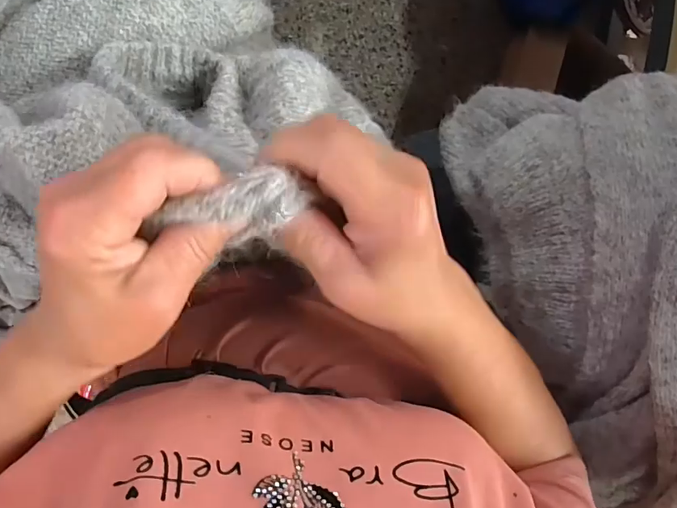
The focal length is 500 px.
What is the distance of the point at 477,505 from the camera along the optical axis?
0.668ft

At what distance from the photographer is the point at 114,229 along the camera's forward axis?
6.06 inches

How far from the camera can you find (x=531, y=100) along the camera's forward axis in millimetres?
441

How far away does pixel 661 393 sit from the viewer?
263 mm

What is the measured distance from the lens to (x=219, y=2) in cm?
33.6

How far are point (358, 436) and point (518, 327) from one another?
213 millimetres

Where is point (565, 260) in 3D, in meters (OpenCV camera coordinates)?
(0.166, 0.000, 0.333)

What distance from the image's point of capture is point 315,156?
17.8 cm

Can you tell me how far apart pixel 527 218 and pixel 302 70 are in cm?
19.2

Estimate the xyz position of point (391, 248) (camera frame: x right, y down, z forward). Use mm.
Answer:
(21, -2, 191)

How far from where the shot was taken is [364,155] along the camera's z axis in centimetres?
18.2

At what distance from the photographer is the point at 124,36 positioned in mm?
291

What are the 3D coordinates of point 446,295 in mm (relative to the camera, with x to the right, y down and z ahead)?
(50, 18, 224)

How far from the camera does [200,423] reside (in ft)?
0.66

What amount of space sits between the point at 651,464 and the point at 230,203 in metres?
0.36

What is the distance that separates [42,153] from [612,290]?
1.169 ft
